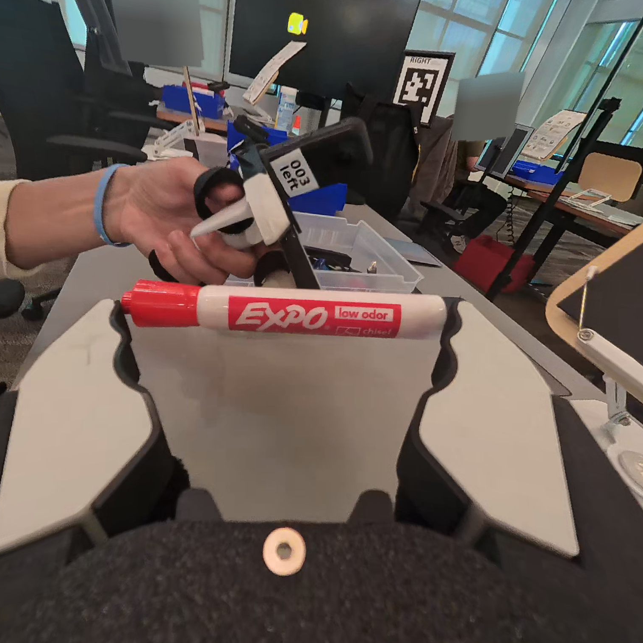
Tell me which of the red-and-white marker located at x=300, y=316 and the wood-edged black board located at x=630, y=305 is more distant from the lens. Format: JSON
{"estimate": "wood-edged black board"}
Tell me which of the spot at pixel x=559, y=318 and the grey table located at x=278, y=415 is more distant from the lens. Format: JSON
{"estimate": "spot at pixel x=559, y=318"}
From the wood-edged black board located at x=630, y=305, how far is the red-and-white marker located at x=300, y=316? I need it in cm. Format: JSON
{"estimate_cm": 39.8}
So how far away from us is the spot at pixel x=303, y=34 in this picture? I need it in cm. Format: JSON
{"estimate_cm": 310.0}
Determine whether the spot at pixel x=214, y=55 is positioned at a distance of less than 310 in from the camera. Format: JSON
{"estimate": true}
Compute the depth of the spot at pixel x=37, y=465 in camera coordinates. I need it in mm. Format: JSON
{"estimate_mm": 59}
